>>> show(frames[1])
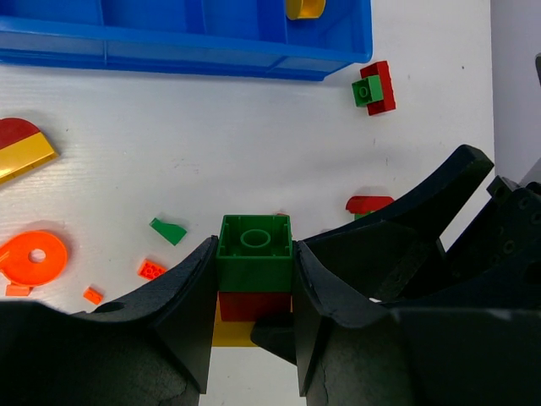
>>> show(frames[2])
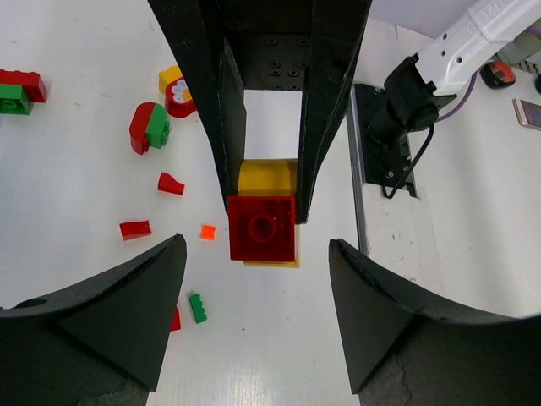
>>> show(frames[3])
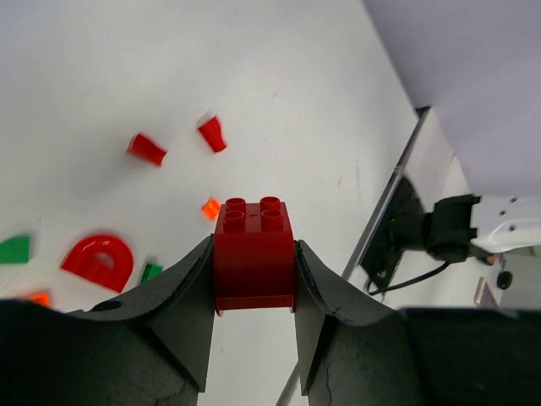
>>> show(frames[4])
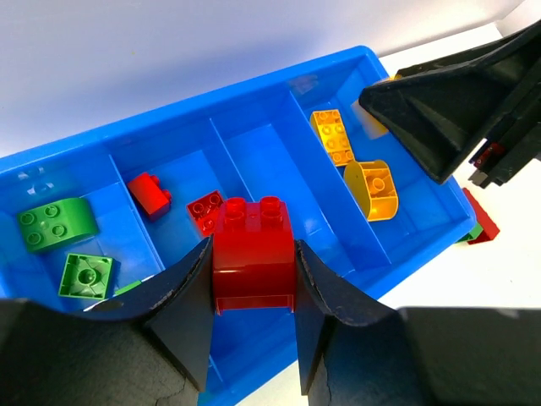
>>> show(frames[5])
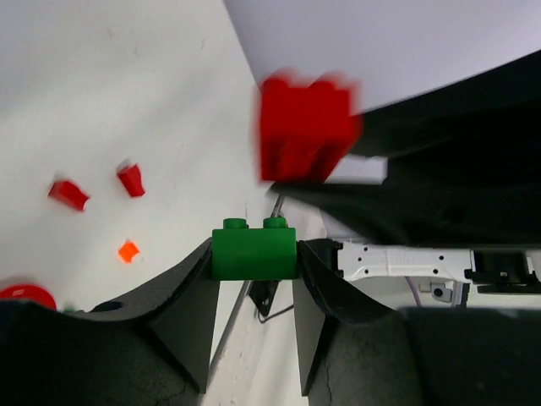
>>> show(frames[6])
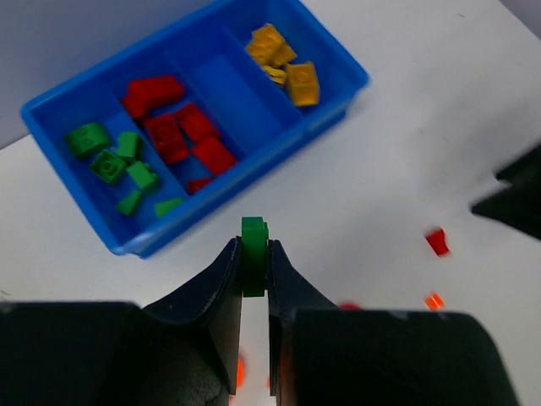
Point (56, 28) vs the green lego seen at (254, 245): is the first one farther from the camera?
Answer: yes
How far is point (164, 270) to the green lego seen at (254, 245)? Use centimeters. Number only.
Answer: 28.7
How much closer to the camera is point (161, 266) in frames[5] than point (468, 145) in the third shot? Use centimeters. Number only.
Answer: 29.1
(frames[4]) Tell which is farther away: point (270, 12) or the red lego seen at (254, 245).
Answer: point (270, 12)
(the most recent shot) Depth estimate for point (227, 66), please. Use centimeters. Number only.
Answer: 47.1
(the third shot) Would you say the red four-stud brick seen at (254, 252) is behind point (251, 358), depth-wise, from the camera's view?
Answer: no
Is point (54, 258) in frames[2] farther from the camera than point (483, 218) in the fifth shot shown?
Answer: yes
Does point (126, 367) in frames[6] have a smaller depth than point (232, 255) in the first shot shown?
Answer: yes
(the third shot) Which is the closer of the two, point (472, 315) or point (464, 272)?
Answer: point (472, 315)
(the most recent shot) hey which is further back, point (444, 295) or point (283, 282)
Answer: point (444, 295)
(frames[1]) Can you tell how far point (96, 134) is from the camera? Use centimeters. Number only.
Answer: 31.0
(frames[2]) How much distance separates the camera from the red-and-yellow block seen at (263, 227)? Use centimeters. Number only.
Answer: 16.0
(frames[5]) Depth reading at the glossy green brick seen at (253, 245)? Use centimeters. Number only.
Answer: 12.2
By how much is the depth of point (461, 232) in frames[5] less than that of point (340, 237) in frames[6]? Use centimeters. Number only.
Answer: 28.6
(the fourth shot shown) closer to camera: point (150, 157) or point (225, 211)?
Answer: point (225, 211)
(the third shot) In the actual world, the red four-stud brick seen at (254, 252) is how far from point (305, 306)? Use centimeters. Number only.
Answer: 3.7
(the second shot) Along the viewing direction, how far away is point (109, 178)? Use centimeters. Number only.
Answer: 40.5
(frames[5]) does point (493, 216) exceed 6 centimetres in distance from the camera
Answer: yes
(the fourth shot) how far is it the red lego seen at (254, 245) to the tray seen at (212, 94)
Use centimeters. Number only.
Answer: 16.4
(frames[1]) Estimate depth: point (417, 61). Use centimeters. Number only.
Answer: 49.5
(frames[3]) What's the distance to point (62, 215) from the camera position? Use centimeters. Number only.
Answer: 26.0
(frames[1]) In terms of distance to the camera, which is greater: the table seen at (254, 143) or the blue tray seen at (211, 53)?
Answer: table
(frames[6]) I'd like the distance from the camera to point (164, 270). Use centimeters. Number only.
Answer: 39.7
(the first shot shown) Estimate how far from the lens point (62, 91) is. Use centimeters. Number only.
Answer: 29.7
